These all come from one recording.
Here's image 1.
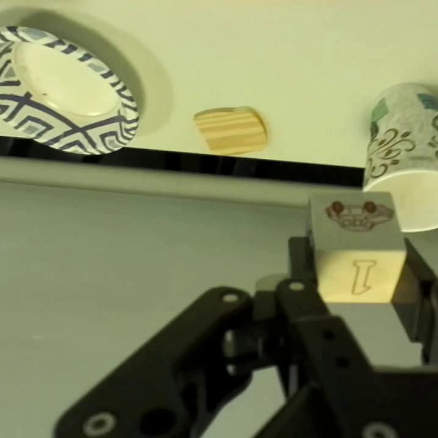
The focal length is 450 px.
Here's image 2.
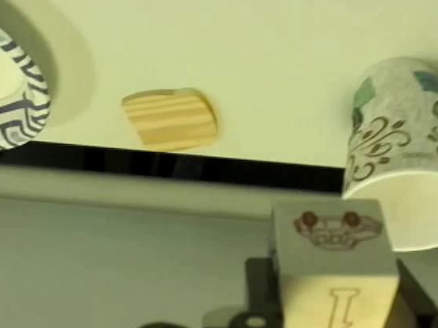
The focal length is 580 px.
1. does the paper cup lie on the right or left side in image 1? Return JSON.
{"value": "right"}
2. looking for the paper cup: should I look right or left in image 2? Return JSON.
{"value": "right"}
